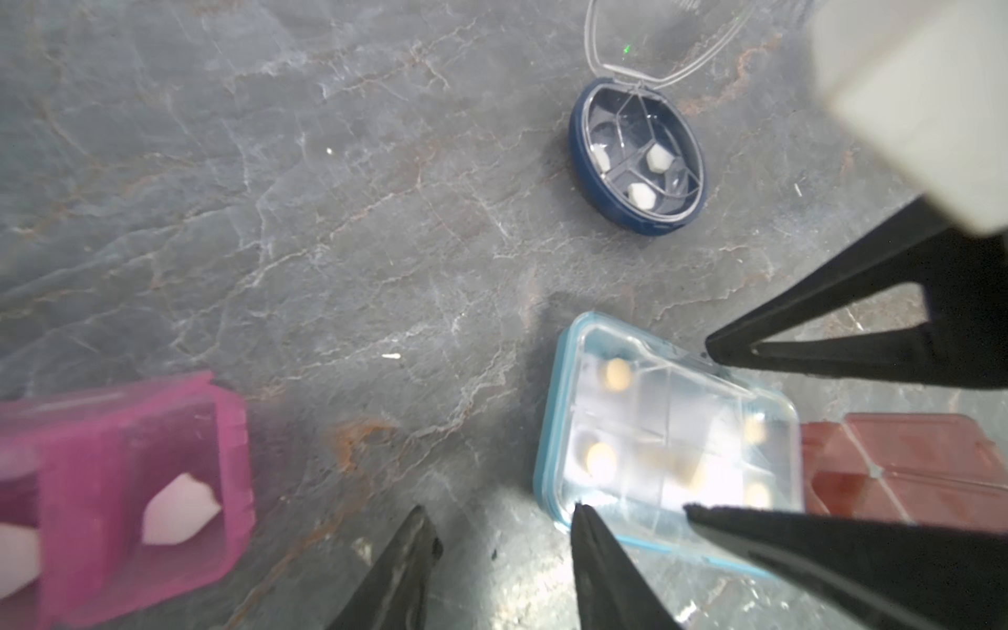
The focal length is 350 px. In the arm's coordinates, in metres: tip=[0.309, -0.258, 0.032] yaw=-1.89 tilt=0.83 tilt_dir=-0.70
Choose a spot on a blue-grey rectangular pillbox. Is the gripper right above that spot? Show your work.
Blue-grey rectangular pillbox: pixel (665, 431)
Going straight down, the gripper lands at: (475, 503)
Error right in the picture ≈ 0.074 m
Error up in the picture ≈ 0.020 m
Picture right, in the arm's axes = (cos(yaw), sin(yaw)) = (cos(-1.89), sin(-1.89)) = (-0.314, -0.949)
Picture up, in the arm's axes = (-sin(yaw), cos(yaw)) = (0.949, -0.314)
Move = error right · picture right + error up · picture up = 0.074 · (-0.314, -0.949) + 0.020 · (0.949, -0.314) = (-0.004, -0.077) m
Target = tip + move = (0.309, -0.258) + (-0.004, -0.077) = (0.305, -0.335) m
Length of the move = √((-0.004)² + (-0.077)²) = 0.077 m
Lined up (within 0.02 m)? 0.077 ≥ 0.02, so no
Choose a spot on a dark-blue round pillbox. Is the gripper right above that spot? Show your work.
Dark-blue round pillbox: pixel (636, 163)
Going straight down, the gripper lands at: (475, 503)
Error right in the picture ≈ 0.076 m
Error up in the picture ≈ 0.137 m
Picture right, in the arm's axes = (cos(yaw), sin(yaw)) = (cos(-1.89), sin(-1.89)) = (-0.314, -0.949)
Picture up, in the arm's axes = (-sin(yaw), cos(yaw)) = (0.949, -0.314)
Move = error right · picture right + error up · picture up = 0.076 · (-0.314, -0.949) + 0.137 · (0.949, -0.314) = (0.106, -0.115) m
Target = tip + move = (0.309, -0.258) + (0.106, -0.115) = (0.415, -0.373) m
Length of the move = √(0.106² + (-0.115)²) = 0.156 m
Lined up (within 0.02 m)? 0.156 ≥ 0.02, so no
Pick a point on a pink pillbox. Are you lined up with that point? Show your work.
Pink pillbox: pixel (135, 490)
Going straight down, the gripper lands at: (475, 503)
Error right in the picture ≈ -0.087 m
Error up in the picture ≈ 0.008 m
Picture right, in the arm's axes = (cos(yaw), sin(yaw)) = (cos(-1.89), sin(-1.89)) = (-0.314, -0.949)
Picture up, in the arm's axes = (-sin(yaw), cos(yaw)) = (0.949, -0.314)
Move = error right · picture right + error up · picture up = -0.087 · (-0.314, -0.949) + 0.008 · (0.949, -0.314) = (0.035, 0.080) m
Target = tip + move = (0.309, -0.258) + (0.035, 0.080) = (0.344, -0.178) m
Length of the move = √(0.035² + 0.080²) = 0.087 m
Lined up (within 0.02 m)? 0.087 ≥ 0.02, so no
